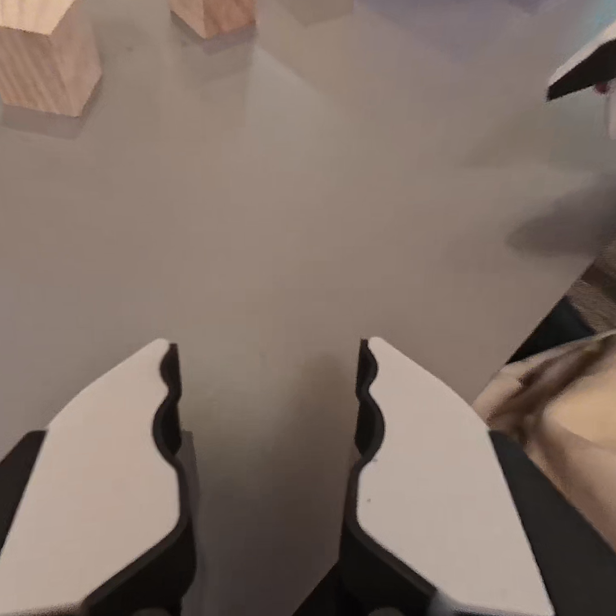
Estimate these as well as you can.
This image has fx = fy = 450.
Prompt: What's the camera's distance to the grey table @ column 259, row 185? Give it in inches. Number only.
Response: 9.1

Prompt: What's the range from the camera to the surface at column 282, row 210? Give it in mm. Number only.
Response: 226

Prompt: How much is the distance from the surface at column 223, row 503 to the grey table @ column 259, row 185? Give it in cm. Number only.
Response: 15.2

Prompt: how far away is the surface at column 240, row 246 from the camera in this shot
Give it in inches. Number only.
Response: 8.3

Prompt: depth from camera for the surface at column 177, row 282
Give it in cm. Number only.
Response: 19.4

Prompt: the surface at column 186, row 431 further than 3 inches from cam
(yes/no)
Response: yes

